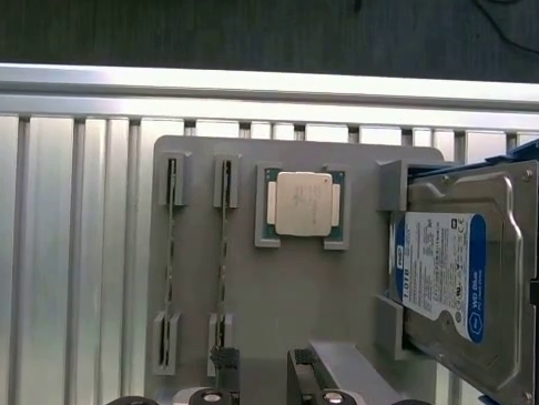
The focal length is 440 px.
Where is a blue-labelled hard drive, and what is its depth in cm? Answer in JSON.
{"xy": [443, 284], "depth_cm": 22.7}
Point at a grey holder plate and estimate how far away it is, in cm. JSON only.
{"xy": [309, 304], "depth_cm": 30.6}
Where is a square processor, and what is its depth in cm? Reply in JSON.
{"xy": [302, 203], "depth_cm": 29.5}
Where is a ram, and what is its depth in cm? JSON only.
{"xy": [222, 261], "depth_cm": 30.1}
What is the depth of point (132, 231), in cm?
31.7
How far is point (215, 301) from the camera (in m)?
0.303
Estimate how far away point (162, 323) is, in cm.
29.0
